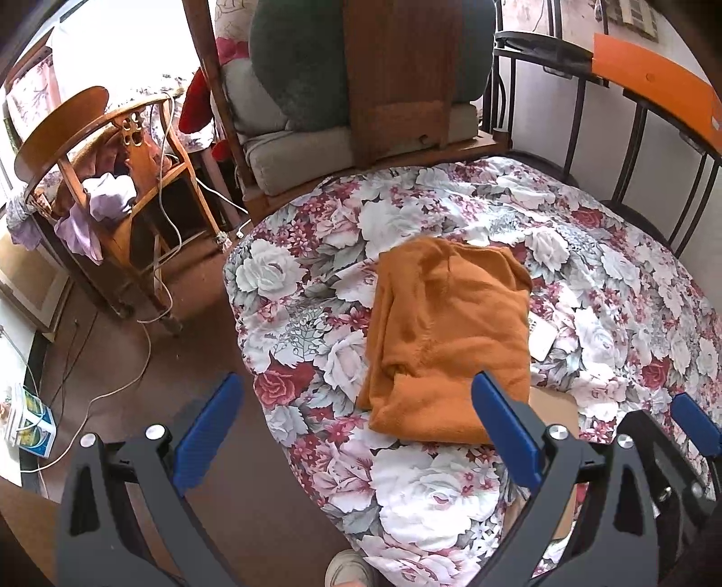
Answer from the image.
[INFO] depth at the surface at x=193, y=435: 7 cm
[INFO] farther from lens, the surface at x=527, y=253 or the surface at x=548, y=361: the surface at x=527, y=253
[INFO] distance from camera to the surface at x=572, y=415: 22 cm
